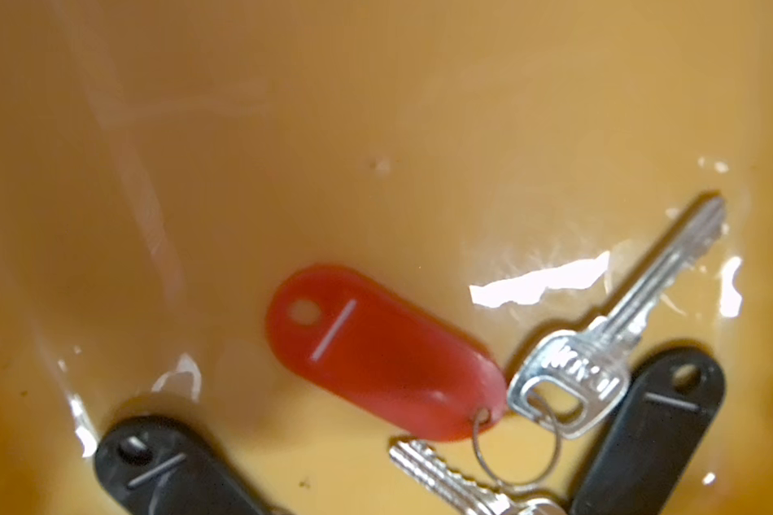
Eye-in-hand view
If the robot picked up the silver key at (577, 360), would it need to carry it left or right to reach the red-tagged key at (349, 337)?
A: left
B: right
-> A: left
Is the red-tagged key at (349, 337) too wide to be grasped by fingers that can open only to 0.04 meters?
A: No
B: Yes
-> A: No
